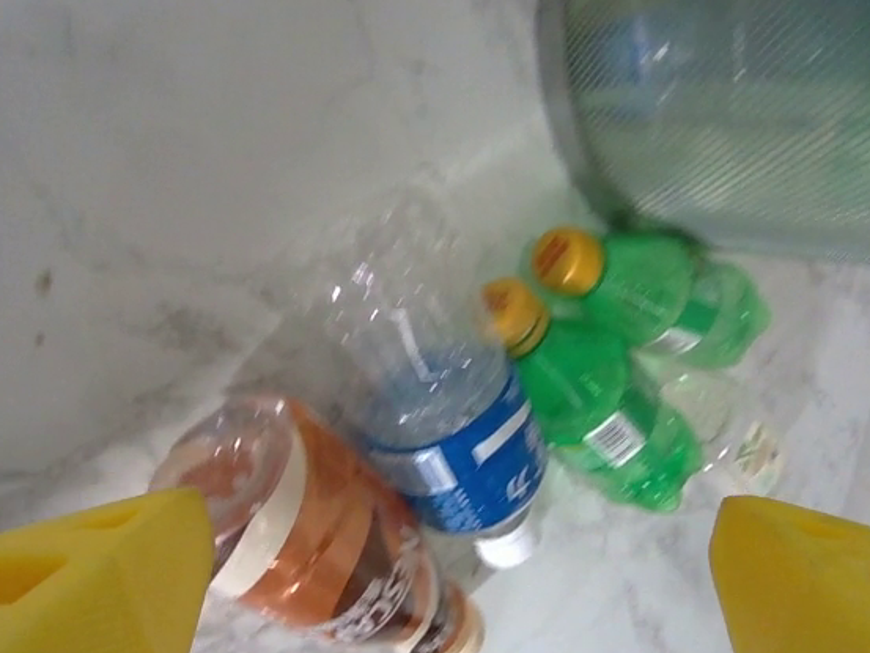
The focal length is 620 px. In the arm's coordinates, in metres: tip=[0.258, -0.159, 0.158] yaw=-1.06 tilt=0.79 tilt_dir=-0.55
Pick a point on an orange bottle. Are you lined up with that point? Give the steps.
Orange bottle: at (315, 531)
Spot straight below the gripper: (172, 365)
Offset right in the image ≈ 0.017 m
Offset up in the image ≈ -0.039 m
Image right, in the arm's axes = (cos(yaw), sin(yaw)) = (cos(-1.06), sin(-1.06)) = (0.489, -0.872)
Image up, in the arm's axes = (-sin(yaw), cos(yaw)) = (0.872, 0.489)
Move = offset right · image right + offset up · image up = 0.017 · (0.489, -0.872) + (-0.039) · (0.872, 0.489) = (-0.026, -0.034) m
Target = tip + move = (0.258, -0.159) + (-0.026, -0.034) = (0.232, -0.193) m
Distance to move = √((-0.026)² + (-0.034)²) = 0.043 m
Lined up (within 0.02 m)? 0.043 ≥ 0.02, so no
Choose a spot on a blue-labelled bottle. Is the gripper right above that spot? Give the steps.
Blue-labelled bottle: at (444, 420)
Spot straight below the gripper: (172, 365)
Offset right in the image ≈ 0.069 m
Offset up in the image ≈ -0.019 m
Image right, in the arm's axes = (cos(yaw), sin(yaw)) = (cos(-1.06), sin(-1.06)) = (0.489, -0.872)
Image up, in the arm's axes = (-sin(yaw), cos(yaw)) = (0.872, 0.489)
Move = offset right · image right + offset up · image up = 0.069 · (0.489, -0.872) + (-0.019) · (0.872, 0.489) = (0.017, -0.069) m
Target = tip + move = (0.258, -0.159) + (0.017, -0.069) = (0.275, -0.228) m
Distance to move = √(0.017² + (-0.069)²) = 0.071 m
Lined up (within 0.02 m)? 0.071 ≥ 0.02, so no
